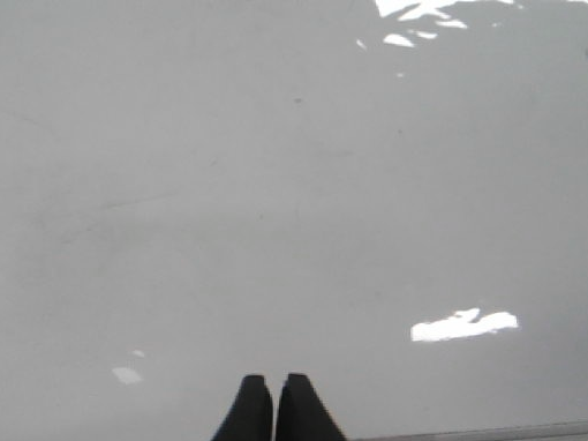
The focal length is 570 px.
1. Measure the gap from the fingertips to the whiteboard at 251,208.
70 mm
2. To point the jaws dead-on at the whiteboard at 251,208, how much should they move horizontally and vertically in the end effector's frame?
left by 5 mm / up by 26 mm
